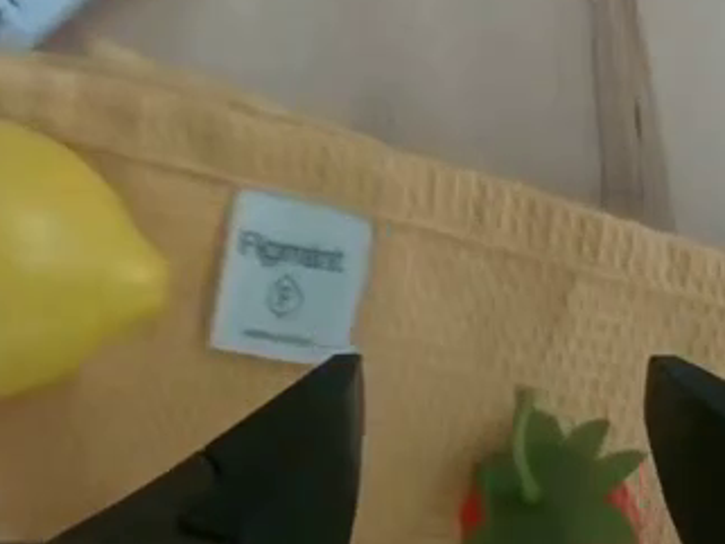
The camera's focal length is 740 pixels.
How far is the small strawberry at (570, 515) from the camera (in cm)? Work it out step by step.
True size ≈ 3.2 cm
Opposite edges: (471, 489), (637, 533)
Size in the image = √((637 - 471)² + (533 - 489)²) = 172 px
Distance from the camera = focal length · true size / size in the image = 740 · 3.2 / 172 = 13.8 cm
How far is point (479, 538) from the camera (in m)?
0.14
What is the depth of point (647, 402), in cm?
11.1
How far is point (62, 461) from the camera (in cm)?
13.3
